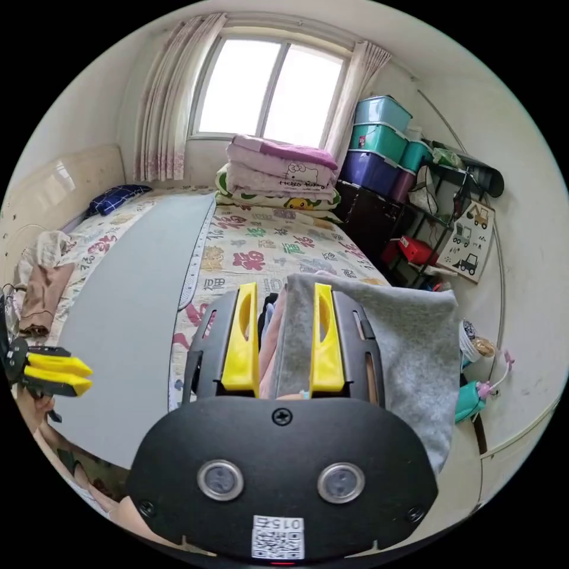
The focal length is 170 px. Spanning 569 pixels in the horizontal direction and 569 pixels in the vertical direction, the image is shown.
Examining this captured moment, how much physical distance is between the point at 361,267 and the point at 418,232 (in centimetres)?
163.1

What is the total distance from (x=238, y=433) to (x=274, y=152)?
58.65 inches

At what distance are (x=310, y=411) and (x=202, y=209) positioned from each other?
145.4 centimetres

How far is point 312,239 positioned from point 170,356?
1.02m

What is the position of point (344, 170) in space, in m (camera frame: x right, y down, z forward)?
(0.723, -1.441, 1.637)

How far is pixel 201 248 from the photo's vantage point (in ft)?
2.46

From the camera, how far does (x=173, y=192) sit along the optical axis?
1481 mm

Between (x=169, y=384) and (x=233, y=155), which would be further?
(x=233, y=155)

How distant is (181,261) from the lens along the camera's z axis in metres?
0.64

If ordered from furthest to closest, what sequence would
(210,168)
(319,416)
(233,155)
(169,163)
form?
1. (210,168)
2. (169,163)
3. (233,155)
4. (319,416)

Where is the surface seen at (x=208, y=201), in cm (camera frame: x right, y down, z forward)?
(-70.2, -81.6, 131.9)

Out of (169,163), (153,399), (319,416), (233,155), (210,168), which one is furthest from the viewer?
(210,168)

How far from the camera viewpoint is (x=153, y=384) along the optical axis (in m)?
0.29

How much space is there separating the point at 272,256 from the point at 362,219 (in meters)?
1.32

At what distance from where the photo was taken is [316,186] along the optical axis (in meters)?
1.25

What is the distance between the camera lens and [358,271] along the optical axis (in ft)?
3.04

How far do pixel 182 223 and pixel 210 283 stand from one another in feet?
2.05

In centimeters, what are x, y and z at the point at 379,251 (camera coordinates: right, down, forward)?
(120.0, -48.8, 186.4)

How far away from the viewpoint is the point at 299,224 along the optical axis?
1.25m

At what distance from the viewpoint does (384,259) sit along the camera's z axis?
6.134ft

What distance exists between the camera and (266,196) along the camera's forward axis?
1260 millimetres

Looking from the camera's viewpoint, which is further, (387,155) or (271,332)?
(387,155)

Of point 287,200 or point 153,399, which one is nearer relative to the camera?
point 153,399
